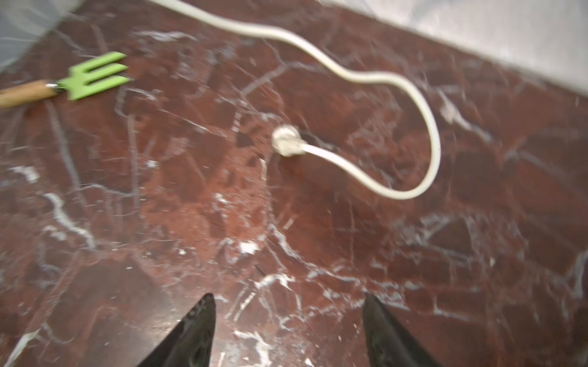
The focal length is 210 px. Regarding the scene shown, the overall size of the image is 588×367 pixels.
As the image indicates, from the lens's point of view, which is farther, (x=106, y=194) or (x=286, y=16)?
(x=286, y=16)

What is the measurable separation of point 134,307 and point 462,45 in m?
0.52

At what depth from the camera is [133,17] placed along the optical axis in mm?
376

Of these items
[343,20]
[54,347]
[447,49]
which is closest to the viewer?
[54,347]

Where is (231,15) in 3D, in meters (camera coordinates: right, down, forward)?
(-0.095, -0.269, 0.351)

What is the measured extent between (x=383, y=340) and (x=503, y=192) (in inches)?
10.14

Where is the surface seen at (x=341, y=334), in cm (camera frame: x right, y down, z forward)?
(5.4, 13.8, 20.3)

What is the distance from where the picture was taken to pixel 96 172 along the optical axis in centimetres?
28.5

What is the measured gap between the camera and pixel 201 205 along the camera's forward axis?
25.6 centimetres

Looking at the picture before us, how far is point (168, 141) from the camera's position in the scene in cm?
28.8

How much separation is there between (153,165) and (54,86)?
0.723 ft

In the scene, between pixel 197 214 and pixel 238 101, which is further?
pixel 238 101

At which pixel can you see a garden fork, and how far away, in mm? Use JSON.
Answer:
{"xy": [95, 75], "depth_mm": 333}

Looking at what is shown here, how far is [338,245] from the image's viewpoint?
22.7 cm

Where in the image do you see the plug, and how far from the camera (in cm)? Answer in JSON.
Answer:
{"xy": [287, 145], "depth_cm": 25.7}

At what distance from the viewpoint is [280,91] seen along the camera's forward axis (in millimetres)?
295

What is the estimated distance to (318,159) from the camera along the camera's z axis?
259 millimetres

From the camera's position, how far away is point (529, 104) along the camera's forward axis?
0.831 feet

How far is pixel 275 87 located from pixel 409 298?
29.0 centimetres
